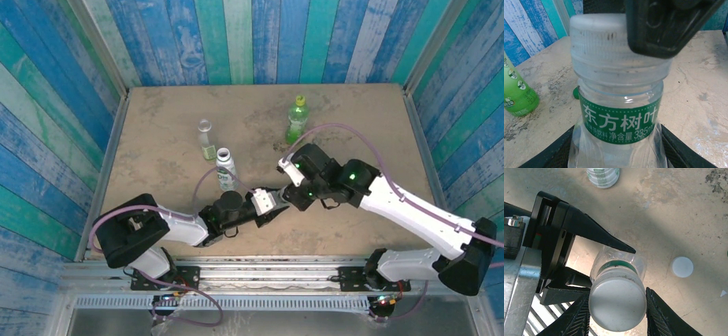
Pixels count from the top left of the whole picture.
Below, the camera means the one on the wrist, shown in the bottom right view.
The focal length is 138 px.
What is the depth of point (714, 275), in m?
0.26
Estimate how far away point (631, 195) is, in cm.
28.8
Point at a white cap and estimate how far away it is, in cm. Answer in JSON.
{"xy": [618, 305], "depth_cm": 8.8}
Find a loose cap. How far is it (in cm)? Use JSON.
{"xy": [681, 266], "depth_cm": 25.8}
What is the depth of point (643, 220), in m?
0.28
